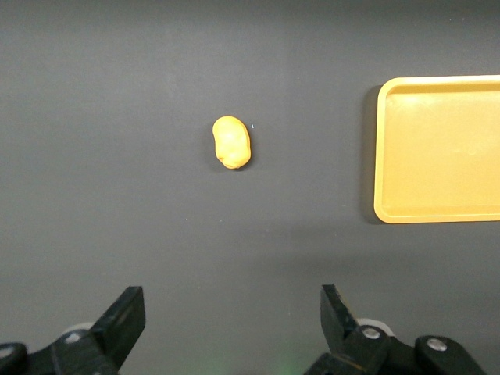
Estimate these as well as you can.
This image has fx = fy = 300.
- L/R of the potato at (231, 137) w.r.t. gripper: left
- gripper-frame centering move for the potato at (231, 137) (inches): left by 1.0 / up by 4.8
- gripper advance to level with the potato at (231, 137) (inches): 14.6
